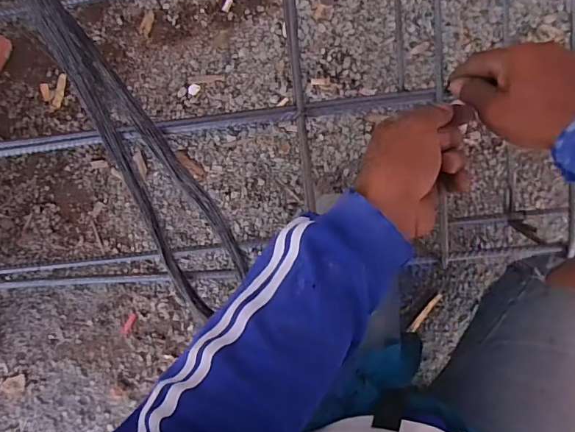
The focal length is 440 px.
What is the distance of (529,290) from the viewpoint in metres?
0.593

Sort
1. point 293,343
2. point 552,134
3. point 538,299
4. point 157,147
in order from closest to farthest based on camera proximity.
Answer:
point 293,343 → point 552,134 → point 157,147 → point 538,299

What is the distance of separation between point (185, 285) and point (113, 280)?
0.081 meters

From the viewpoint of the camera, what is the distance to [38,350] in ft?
2.425

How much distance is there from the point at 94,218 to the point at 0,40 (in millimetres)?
333

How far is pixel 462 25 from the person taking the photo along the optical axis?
0.678 m

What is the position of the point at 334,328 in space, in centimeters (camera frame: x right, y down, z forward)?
(3.0, 7.6, 32.5)

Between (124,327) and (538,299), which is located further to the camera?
(124,327)

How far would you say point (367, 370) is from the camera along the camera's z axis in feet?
1.552

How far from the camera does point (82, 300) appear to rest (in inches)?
28.89

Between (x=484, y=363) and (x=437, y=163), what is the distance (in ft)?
1.002

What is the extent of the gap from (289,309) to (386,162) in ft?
0.400

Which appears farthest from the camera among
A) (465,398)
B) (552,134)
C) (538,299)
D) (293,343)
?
(538,299)

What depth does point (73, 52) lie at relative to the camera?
15.83 inches

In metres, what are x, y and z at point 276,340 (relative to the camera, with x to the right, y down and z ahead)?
(-0.010, 0.081, 0.308)

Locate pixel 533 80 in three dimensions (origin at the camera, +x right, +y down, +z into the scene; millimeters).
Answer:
(177, -101, 339)

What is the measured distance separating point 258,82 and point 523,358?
49.5 centimetres

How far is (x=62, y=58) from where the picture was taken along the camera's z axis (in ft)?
1.302

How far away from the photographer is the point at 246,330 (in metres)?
0.319

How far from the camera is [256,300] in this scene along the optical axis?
33.5 cm

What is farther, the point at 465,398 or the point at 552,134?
the point at 465,398

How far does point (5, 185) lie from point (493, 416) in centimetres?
74.9

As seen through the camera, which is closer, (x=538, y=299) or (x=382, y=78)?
(x=538, y=299)
